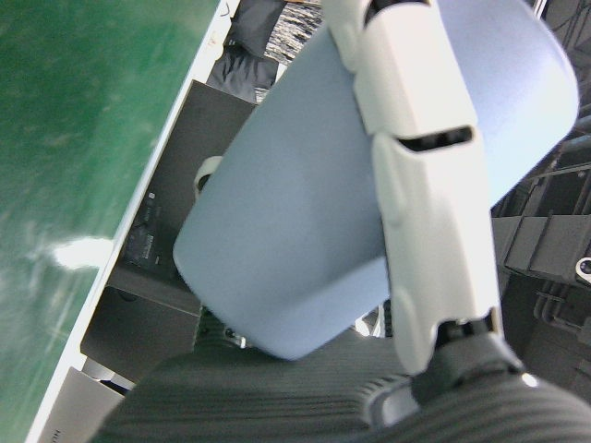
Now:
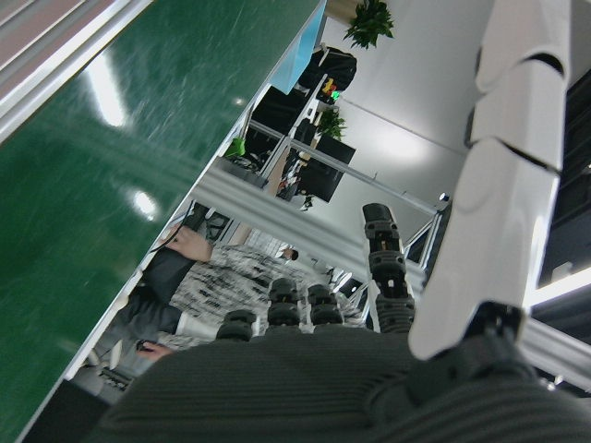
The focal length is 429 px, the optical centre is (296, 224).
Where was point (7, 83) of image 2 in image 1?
out of view
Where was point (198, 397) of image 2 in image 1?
on the gripper
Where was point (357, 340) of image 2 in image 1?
on the gripper
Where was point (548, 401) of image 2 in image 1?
on the gripper
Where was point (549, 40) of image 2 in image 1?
moved
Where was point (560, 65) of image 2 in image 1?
moved
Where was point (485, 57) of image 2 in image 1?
moved
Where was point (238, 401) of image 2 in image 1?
on the gripper
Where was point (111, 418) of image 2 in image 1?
on the gripper
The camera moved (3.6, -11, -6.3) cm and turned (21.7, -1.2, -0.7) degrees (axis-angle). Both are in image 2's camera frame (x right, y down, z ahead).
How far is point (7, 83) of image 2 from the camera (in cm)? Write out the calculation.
Same point in image 1: out of view, so can't triangulate
Depth by eye ≈ 22.0 cm
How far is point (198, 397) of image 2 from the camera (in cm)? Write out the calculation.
Same point in image 1: it moves with the camera, so can't triangulate
Depth by eye ≈ 8.1 cm
